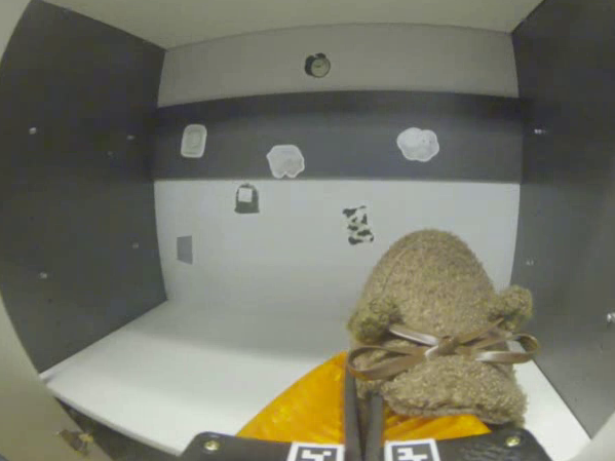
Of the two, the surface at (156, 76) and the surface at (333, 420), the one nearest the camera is the surface at (333, 420).
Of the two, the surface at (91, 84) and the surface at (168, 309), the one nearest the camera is the surface at (91, 84).
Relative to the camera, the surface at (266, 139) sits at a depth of 38.8 cm.
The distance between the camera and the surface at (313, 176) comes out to 38.4 cm.
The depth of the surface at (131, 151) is 38.2 cm.
